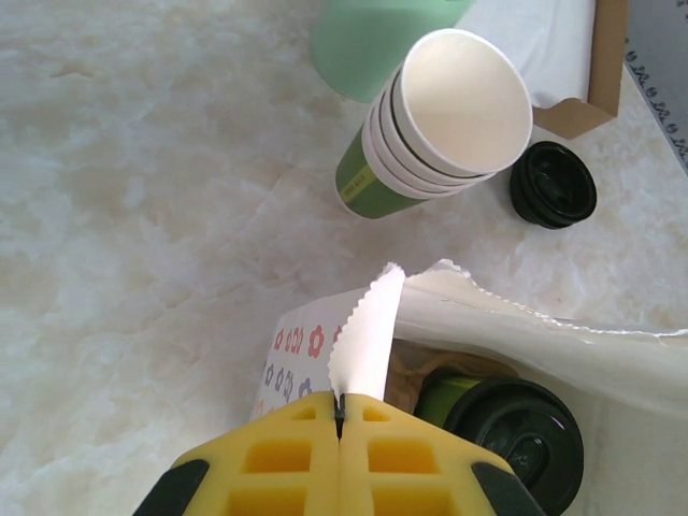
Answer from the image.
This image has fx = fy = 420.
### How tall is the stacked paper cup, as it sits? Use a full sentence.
The stacked paper cup stands 15.8 cm high.

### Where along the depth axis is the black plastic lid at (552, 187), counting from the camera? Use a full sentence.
The distance from the camera to the black plastic lid at (552, 187) comes out to 43.1 cm.

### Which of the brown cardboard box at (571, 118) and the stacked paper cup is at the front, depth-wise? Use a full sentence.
The brown cardboard box at (571, 118) and the stacked paper cup differ in depth, and the closer of them is the stacked paper cup.

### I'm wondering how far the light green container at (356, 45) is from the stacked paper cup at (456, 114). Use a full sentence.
The Euclidean distance from the stacked paper cup at (456, 114) to the light green container at (356, 45) measures 10.9 cm.

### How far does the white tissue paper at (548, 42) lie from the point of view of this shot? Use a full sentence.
The distance from the camera to the white tissue paper at (548, 42) comes out to 46.5 cm.

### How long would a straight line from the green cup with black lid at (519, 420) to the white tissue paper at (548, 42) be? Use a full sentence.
A string stretched from the green cup with black lid at (519, 420) to the white tissue paper at (548, 42) would measure 42.1 cm.

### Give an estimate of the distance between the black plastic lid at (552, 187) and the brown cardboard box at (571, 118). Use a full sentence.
The distance separating the black plastic lid at (552, 187) and the brown cardboard box at (571, 118) is roughly 8.1 cm.

